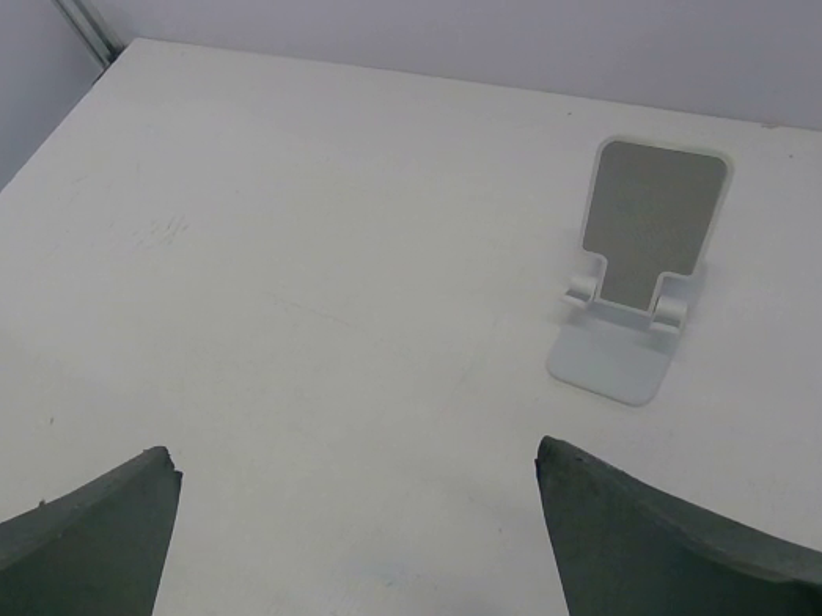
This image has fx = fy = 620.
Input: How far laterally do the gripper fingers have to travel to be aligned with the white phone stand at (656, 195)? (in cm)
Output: Right 15.1 cm.
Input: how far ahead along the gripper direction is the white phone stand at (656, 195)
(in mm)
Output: 191 mm.
